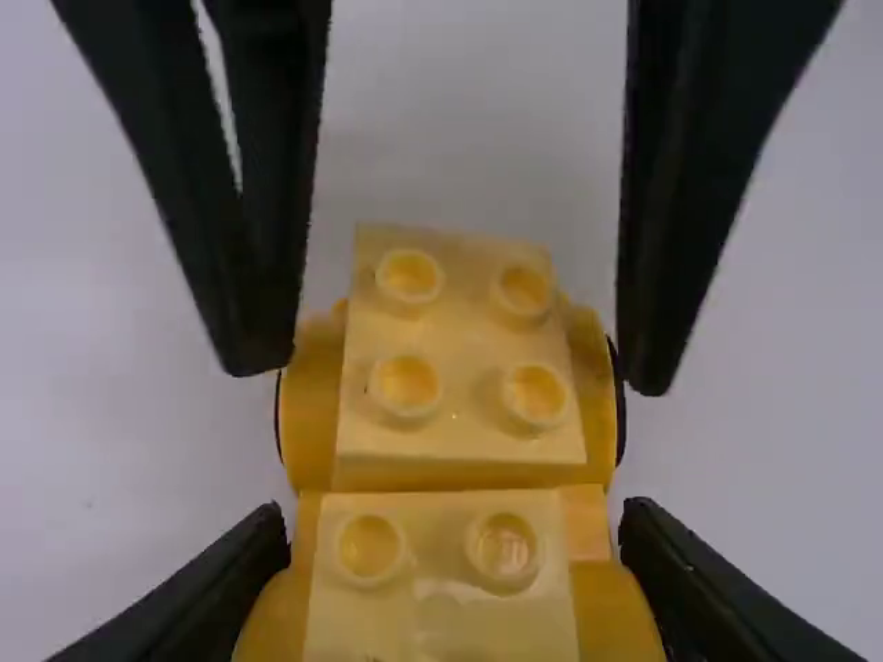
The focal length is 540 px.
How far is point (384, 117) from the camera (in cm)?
18.0
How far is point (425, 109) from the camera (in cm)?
18.3
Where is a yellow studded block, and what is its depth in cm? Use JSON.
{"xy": [458, 393], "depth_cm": 7.2}
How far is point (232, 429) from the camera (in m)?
0.120
